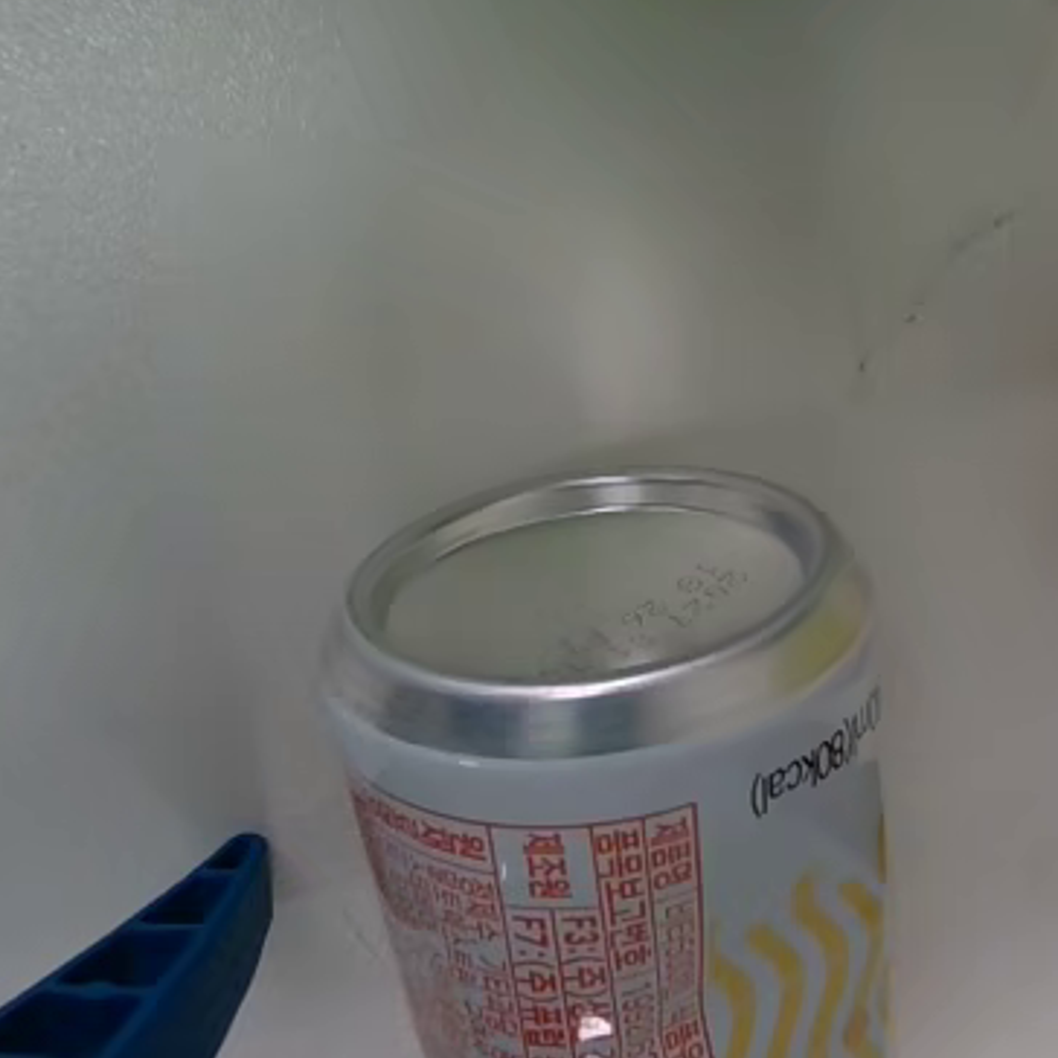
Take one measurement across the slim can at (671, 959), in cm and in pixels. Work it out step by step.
True size ≈ 4.7 cm
Endpoints: (400, 971), (885, 950)
Size in the image = sqrt((885 - 400)^2 + (971 - 950)^2) = 485 px
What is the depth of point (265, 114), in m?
0.11
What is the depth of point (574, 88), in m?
0.12
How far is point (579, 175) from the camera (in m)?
0.12
